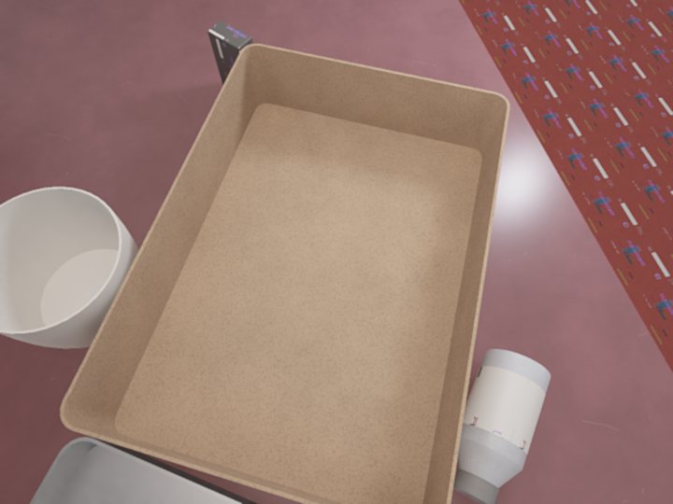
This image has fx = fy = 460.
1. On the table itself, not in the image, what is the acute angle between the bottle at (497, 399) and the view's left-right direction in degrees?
63 deg
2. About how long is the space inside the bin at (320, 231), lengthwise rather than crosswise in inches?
14 inches
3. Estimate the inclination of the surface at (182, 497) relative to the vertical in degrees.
90 deg
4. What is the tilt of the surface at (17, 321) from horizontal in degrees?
80 deg
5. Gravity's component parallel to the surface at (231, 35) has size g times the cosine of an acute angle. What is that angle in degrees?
90 deg
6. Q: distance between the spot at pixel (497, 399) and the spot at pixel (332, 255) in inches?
7 inches
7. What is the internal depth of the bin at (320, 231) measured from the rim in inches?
3 inches
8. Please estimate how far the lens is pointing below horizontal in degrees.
65 deg
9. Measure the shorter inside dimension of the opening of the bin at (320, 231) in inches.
10 inches
